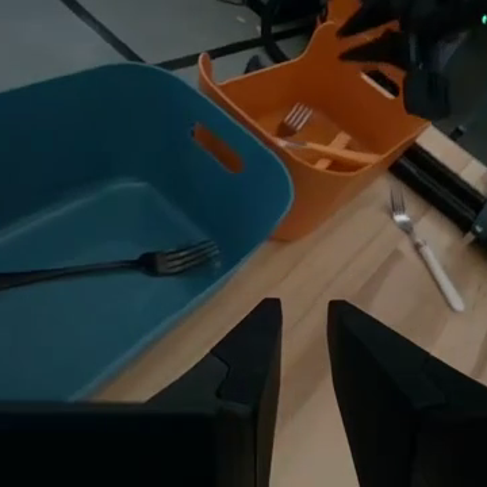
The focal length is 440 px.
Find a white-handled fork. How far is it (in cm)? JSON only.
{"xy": [402, 221], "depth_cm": 55.5}
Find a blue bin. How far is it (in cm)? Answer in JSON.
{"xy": [50, 175], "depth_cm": 35.6}
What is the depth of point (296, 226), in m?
0.427
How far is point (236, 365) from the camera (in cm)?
7.0
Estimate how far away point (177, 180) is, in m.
0.412
